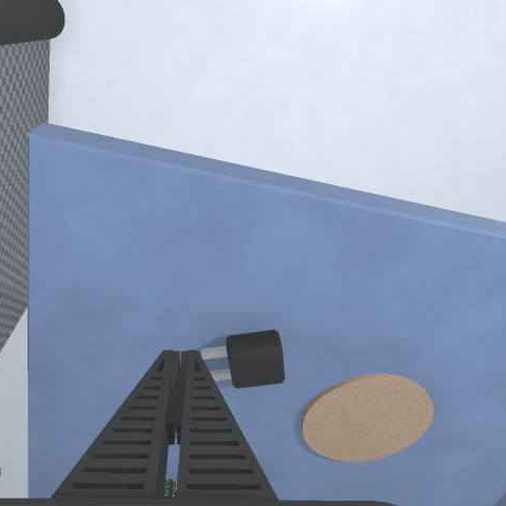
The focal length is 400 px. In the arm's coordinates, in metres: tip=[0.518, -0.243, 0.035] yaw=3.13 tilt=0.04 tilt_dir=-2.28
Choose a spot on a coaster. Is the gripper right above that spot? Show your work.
Coaster: at (367, 417)
Going straight down, the gripper lands at: (189, 209)
Error right in the picture ≈ 0.138 m
Error up in the picture ≈ -0.181 m
Picture right, in the arm's axes = (cos(yaw), sin(yaw)) = (cos(3.13), sin(3.13)) = (-1.000, 0.012)
Picture up, in the arm's axes = (-sin(yaw), cos(yaw)) = (-0.012, -1.000)
Move = error right × picture right + error up × picture up = 0.138 × (-1.000, 0.012) + (-0.181) × (-0.012, -1.000) = (-0.136, 0.183) m
Goal = tip + move = (0.518, -0.243) + (-0.136, 0.183) = (0.382, -0.060) m
Length of the move = √((-0.136)² + 0.183²) = 0.228 m
Lined up (within 0.02 m)? 0.228 ≥ 0.02, so no
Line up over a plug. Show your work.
Plug: at (250, 359)
Going straight down, the gripper lands at: (189, 209)
Error right in the picture ≈ 0.038 m
Error up in the picture ≈ -0.098 m
Picture right, in the arm's axes = (cos(yaw), sin(yaw)) = (cos(3.13), sin(3.13)) = (-1.000, 0.012)
Picture up, in the arm's axes = (-sin(yaw), cos(yaw)) = (-0.012, -1.000)
Move = error right × picture right + error up × picture up = 0.038 × (-1.000, 0.012) + (-0.098) × (-0.012, -1.000) = (-0.037, 0.098) m
Goal = tip + move = (0.518, -0.243) + (-0.037, 0.098) = (0.481, -0.145) m
Length of the move = √((-0.037)² + 0.098²) = 0.105 m
Lined up before the move (within 0.02 m)? 0.105 ≥ 0.02, so no
